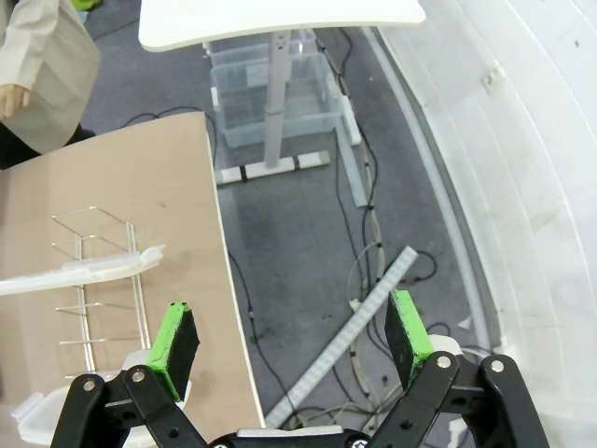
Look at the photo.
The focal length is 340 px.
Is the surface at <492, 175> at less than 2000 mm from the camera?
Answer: yep
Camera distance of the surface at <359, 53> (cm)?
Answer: 180.4 cm.
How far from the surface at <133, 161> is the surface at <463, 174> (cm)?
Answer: Roughly 125.7 cm in a straight line.
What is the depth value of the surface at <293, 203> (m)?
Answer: Roughly 1.449 m from the viewpoint.
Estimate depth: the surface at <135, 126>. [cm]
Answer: Close to 49.1 cm.
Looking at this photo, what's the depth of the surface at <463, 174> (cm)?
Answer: Around 130.3 cm.
